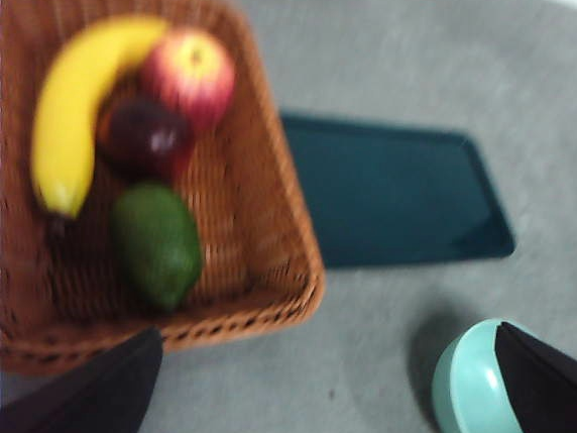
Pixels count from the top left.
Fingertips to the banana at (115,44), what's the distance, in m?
0.309
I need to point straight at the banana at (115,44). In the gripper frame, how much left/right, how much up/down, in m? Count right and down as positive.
(-0.157, -0.078)
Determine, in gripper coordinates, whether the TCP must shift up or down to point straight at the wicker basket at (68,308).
down
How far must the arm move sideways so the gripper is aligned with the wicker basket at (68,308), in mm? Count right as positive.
-166
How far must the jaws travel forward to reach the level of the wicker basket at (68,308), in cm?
14.9
